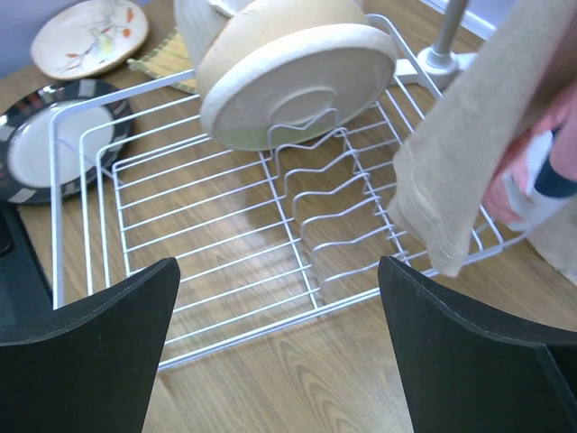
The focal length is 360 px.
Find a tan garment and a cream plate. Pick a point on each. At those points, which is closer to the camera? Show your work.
Tan garment: at (445, 164), depth: about 19.2 cm
Cream plate: at (313, 71), depth: about 31.3 cm
Depths: 19.2 < 31.3
Answer: tan garment
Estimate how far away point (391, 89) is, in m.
0.511
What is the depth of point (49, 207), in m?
0.479
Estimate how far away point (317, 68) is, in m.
0.309
